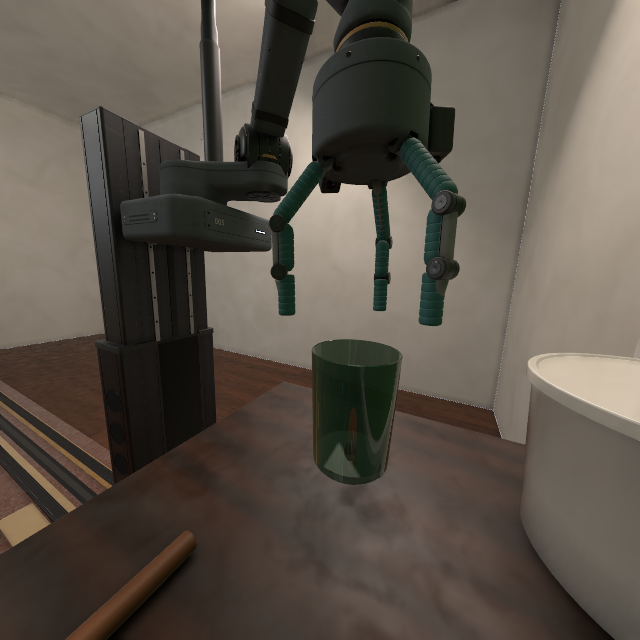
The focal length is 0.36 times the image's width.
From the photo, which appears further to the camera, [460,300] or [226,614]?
[460,300]

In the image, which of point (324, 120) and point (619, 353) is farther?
point (619, 353)

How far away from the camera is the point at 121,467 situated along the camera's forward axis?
64.5 cm

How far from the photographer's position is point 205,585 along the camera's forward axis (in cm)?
16.0

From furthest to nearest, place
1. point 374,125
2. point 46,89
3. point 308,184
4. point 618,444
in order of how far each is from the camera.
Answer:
1. point 46,89
2. point 308,184
3. point 374,125
4. point 618,444

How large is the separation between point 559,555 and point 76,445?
2098 millimetres

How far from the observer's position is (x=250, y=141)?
490 millimetres

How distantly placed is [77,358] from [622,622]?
407.8cm

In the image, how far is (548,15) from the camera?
63.83 inches

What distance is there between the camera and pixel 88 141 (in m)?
0.529

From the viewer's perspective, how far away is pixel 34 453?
1393mm

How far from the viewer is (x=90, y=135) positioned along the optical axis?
0.523m

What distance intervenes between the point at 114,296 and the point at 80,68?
12.198ft

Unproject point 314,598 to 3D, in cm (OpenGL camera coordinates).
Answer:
(-0.3, -17.0, -15.5)

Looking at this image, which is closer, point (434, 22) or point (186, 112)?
point (434, 22)

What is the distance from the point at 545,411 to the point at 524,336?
1.688 meters

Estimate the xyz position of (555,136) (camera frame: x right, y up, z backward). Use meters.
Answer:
(1.283, 1.000, -1.386)

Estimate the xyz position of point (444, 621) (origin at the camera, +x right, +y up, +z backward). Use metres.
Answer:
(0.072, -0.174, -0.147)

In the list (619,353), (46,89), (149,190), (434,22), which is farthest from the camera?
(46,89)

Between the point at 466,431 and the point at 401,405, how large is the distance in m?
1.923

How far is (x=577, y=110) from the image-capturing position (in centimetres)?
113.7

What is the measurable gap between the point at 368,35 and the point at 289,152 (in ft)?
1.255

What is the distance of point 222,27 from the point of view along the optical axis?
207.4cm
